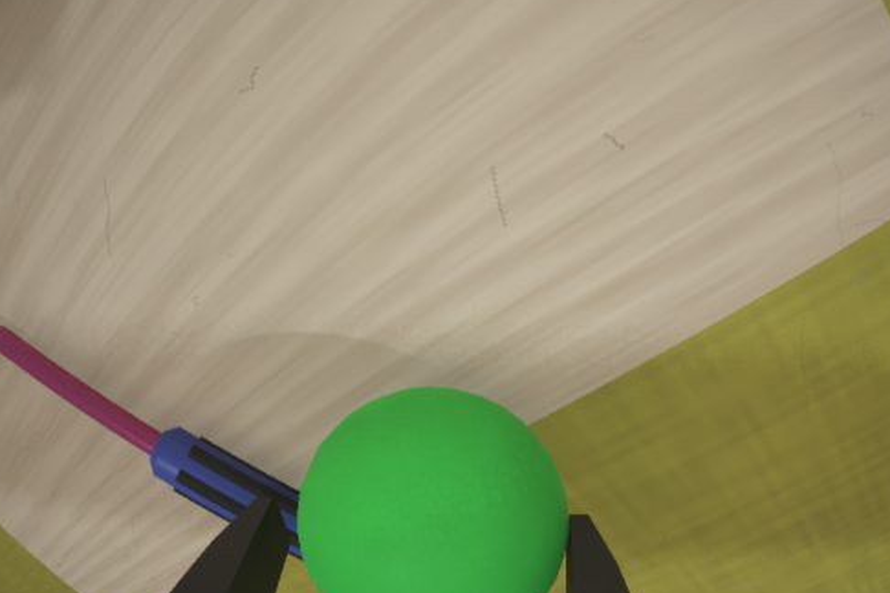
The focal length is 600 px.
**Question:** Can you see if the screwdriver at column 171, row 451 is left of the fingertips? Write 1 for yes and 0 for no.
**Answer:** 1

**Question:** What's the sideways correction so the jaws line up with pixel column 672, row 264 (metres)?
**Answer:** Looks like 0.05 metres to the right.

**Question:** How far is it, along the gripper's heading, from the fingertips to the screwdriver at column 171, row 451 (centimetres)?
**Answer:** Estimated 2 centimetres.

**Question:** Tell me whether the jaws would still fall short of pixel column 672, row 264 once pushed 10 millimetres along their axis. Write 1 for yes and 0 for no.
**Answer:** 1

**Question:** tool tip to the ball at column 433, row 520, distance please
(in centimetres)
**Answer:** 3 centimetres away.

